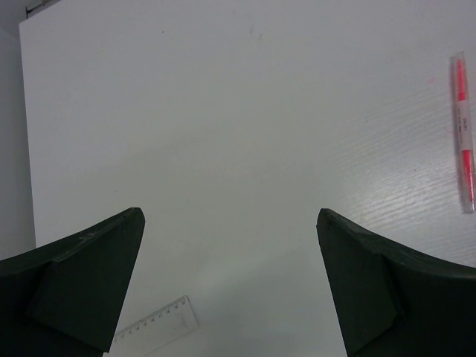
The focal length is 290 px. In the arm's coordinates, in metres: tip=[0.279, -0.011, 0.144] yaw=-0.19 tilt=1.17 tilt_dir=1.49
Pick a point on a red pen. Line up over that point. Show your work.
Red pen: at (463, 115)
Spot straight below the gripper: (275, 238)
Offset right in the image ≈ 0.182 m
Offset up in the image ≈ 0.106 m
Image right, in the arm's axes = (cos(yaw), sin(yaw)) = (cos(-0.19), sin(-0.19)) = (0.982, -0.189)
Image up, in the arm's axes = (-sin(yaw), cos(yaw)) = (0.189, 0.982)
Move = offset right × image right + offset up × image up = 0.182 × (0.982, -0.189) + 0.106 × (0.189, 0.982) = (0.199, 0.070) m
Target = tip + move = (0.279, -0.011) + (0.199, 0.070) = (0.478, 0.059) m
Distance to move = √(0.199² + 0.070²) = 0.211 m
Lined up before the move (within 0.02 m)? 0.211 ≥ 0.02, so no
